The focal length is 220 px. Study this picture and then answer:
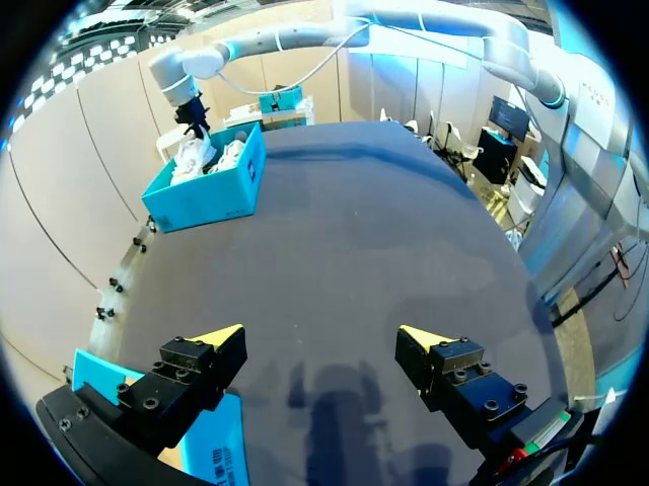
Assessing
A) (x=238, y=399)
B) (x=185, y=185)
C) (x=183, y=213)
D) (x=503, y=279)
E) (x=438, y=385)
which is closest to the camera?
(x=438, y=385)

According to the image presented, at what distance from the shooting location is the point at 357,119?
2045 mm

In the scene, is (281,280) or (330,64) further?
(330,64)

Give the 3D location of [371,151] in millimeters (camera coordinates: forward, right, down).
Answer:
(705, 177, -350)

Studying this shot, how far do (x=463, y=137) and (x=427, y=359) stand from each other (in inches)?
110.34

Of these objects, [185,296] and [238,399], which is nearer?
[238,399]

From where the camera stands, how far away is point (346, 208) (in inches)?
19.87

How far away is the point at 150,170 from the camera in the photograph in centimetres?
168.7

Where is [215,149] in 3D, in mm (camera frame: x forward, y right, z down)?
(631, -377, -349)

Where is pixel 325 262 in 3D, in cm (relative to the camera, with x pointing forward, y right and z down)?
(40.7, 0.5, 2.8)

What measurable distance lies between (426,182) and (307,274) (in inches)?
17.72

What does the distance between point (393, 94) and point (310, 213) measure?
2.015 m

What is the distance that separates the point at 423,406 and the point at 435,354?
10.45 inches

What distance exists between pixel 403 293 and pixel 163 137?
258.1 cm

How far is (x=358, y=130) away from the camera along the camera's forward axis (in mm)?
863

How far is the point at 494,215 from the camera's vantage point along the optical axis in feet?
5.108

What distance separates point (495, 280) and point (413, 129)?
6.105ft

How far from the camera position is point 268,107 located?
1.411 m

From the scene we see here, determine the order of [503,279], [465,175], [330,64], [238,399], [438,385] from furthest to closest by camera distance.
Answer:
1. [465,175]
2. [330,64]
3. [503,279]
4. [238,399]
5. [438,385]

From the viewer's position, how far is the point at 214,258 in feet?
1.419

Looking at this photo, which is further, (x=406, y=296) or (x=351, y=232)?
(x=351, y=232)

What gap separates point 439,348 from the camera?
7.1cm

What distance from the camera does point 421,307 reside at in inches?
13.04
